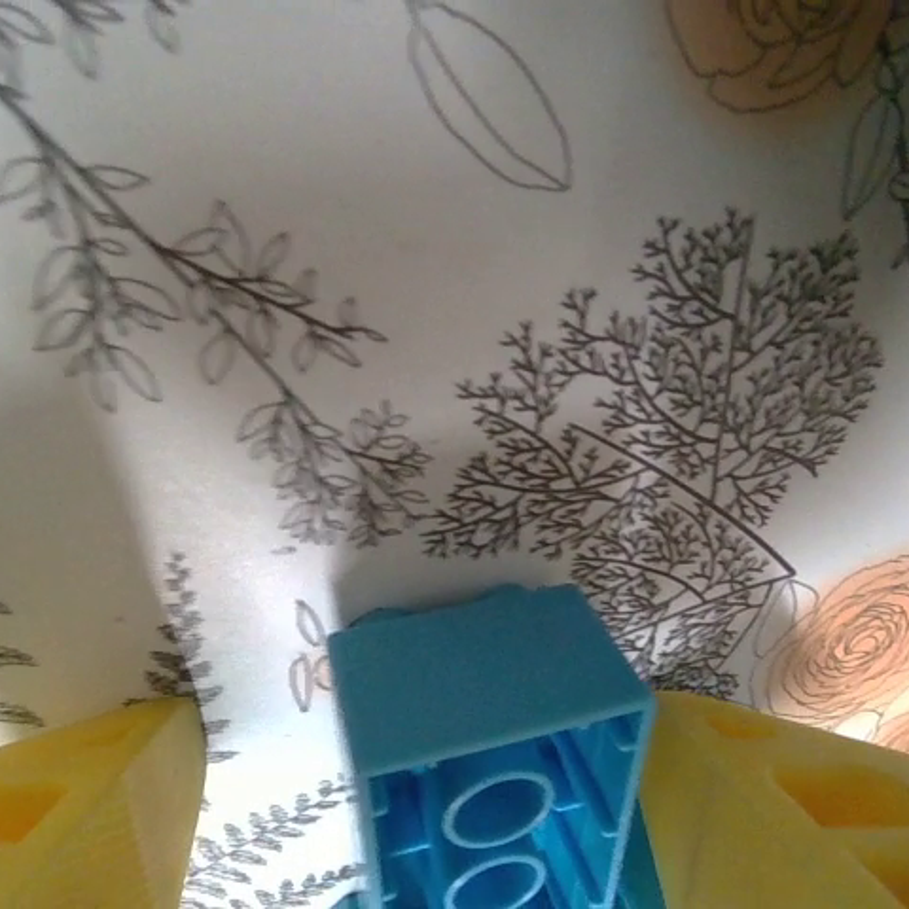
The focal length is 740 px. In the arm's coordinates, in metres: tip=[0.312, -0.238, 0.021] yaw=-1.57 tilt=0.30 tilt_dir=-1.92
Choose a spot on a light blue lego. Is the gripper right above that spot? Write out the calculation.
Light blue lego: at (483, 730)
Going straight down, the gripper lands at: (418, 725)
Error right in the picture ≈ 0.003 m
Error up in the picture ≈ 0.017 m
Picture right, in the arm's axes = (cos(yaw), sin(yaw)) = (cos(-1.57), sin(-1.57)) = (0.001, -1.000)
Picture up, in the arm's axes = (-sin(yaw), cos(yaw)) = (1.000, 0.001)
Move = error right × picture right + error up × picture up = 0.003 × (0.001, -1.000) + 0.017 × (1.000, 0.001) = (0.017, -0.003) m
Goal = tip + move = (0.312, -0.238) + (0.017, -0.003) = (0.329, -0.241) m
Distance to move = √(0.017² + (-0.003)²) = 0.017 m
Lined up (within 0.02 m)? 0.017 < 0.02, so yes
